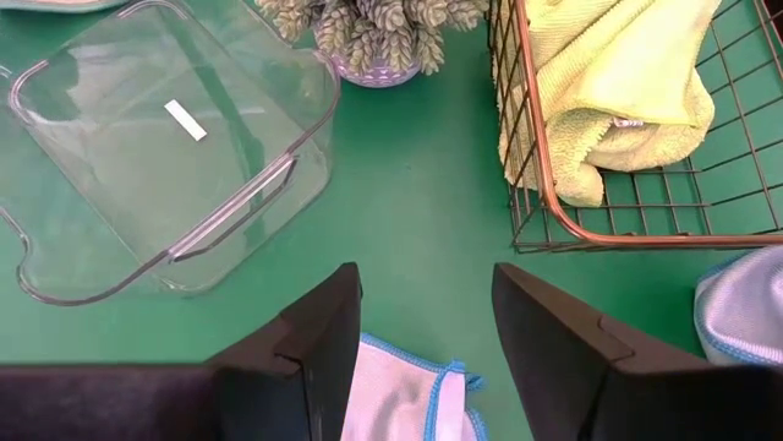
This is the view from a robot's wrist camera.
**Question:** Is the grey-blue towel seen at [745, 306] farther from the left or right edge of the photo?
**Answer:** left

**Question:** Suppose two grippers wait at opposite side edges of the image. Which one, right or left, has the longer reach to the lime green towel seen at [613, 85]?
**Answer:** left

